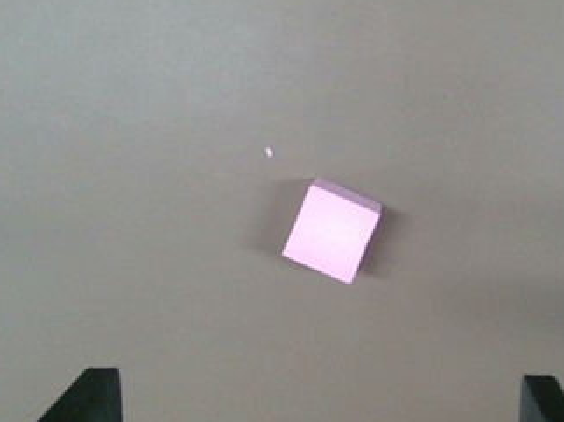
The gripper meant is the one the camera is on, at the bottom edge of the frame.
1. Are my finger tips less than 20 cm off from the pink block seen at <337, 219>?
nope
